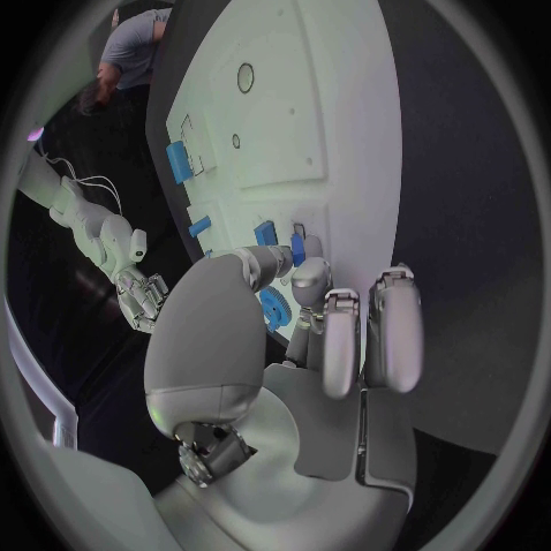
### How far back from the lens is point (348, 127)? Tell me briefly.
I'd estimate 74 mm.

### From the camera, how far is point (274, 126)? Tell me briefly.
It's 100 mm away.

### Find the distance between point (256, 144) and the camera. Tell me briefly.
Estimated at 120 mm.

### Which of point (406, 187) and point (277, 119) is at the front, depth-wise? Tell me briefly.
Point (406, 187), by the look of it.

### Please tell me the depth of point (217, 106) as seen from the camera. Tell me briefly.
I'd say 127 mm.

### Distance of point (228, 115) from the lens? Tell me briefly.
Approximately 123 mm.

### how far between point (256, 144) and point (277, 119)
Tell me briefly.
They're about 30 mm apart.

